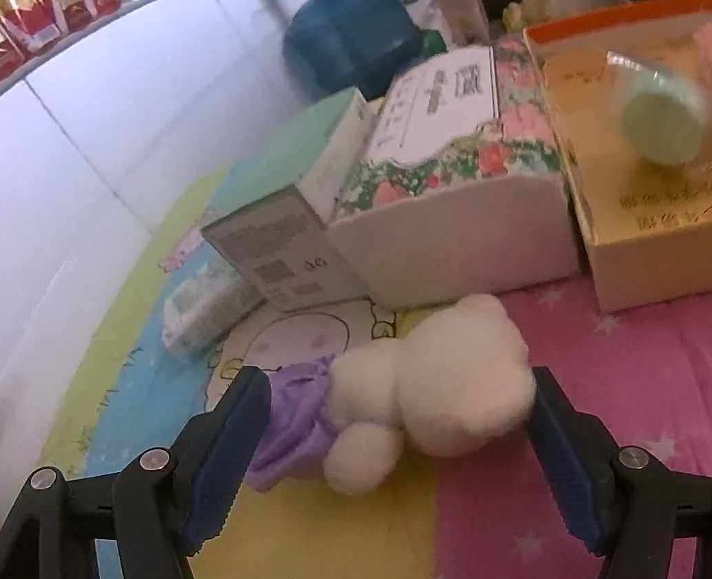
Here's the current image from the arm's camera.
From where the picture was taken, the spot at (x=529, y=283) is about 15 cm away.
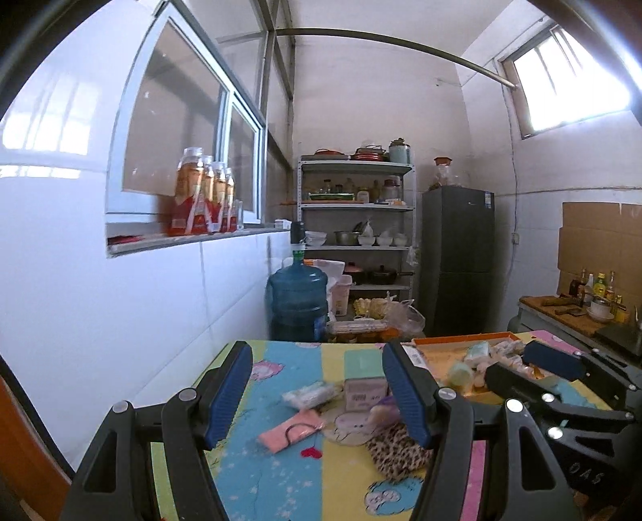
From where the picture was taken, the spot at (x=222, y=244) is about 60 cm away.
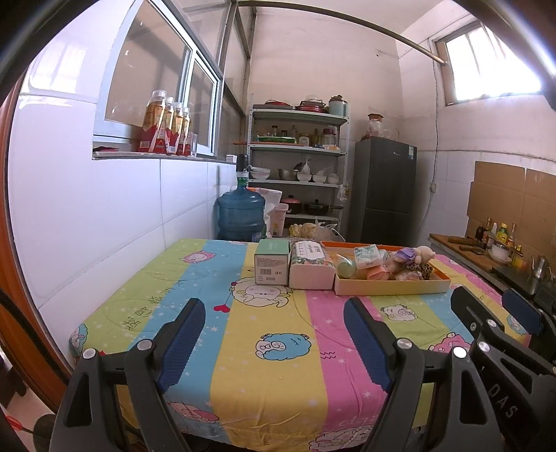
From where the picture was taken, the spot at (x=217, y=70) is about 94 cm away.
